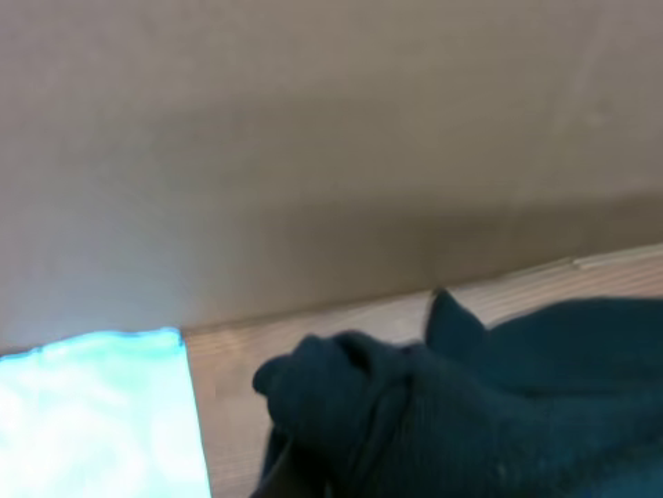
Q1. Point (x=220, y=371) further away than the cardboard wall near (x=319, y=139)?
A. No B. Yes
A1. B

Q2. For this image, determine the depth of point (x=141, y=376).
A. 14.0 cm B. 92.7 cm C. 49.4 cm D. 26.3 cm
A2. C

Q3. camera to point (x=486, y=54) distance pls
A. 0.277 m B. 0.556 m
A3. A

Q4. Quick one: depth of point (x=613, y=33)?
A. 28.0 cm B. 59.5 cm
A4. A

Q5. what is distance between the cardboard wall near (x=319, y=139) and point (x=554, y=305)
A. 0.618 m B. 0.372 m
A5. B

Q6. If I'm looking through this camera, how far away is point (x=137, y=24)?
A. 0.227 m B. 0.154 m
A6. A

